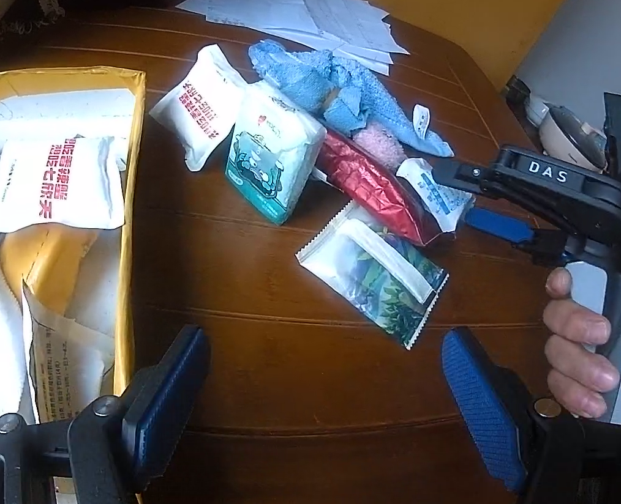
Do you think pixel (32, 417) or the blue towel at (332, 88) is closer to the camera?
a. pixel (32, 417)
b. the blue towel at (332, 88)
a
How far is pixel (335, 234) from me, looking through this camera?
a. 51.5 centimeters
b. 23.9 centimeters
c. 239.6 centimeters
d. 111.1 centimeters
b
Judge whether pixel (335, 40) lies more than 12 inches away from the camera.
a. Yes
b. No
a
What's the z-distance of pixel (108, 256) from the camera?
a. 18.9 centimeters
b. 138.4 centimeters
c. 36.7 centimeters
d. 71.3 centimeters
a
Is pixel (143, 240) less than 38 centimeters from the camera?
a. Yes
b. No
a
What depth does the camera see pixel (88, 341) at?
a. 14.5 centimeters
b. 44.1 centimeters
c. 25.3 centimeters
a
